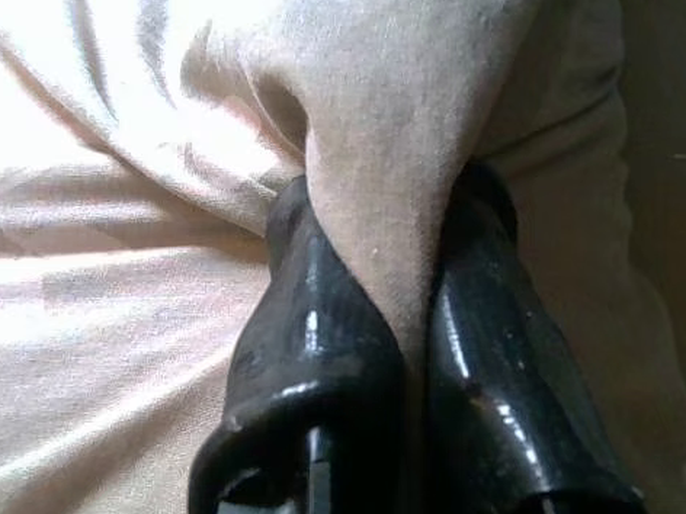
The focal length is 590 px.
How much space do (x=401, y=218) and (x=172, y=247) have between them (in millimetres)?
59

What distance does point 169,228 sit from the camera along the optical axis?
10.6cm

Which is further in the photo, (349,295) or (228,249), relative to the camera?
(228,249)

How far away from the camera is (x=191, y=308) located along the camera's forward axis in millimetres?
101

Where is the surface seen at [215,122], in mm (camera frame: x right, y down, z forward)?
(-22, -23, 101)

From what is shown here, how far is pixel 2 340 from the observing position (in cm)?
10.2

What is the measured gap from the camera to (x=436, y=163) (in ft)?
0.20

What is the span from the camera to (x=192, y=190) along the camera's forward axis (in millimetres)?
101

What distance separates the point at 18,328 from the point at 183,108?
0.05 meters

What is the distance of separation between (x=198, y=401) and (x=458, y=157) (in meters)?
0.06

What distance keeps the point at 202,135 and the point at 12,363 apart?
4.9 centimetres

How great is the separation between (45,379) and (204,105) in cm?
5.3

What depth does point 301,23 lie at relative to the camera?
7.0cm

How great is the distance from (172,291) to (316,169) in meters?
0.05

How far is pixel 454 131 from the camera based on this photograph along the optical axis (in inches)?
2.48

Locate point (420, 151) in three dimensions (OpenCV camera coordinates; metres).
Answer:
(0.008, -0.011, 0.062)

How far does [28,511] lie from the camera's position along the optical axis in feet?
0.31

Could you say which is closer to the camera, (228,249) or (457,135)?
(457,135)

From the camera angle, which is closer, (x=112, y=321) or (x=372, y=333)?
(x=372, y=333)

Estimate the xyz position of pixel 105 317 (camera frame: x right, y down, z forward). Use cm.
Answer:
(-4.0, 1.0, 10.2)

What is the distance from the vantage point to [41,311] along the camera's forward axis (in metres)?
0.10
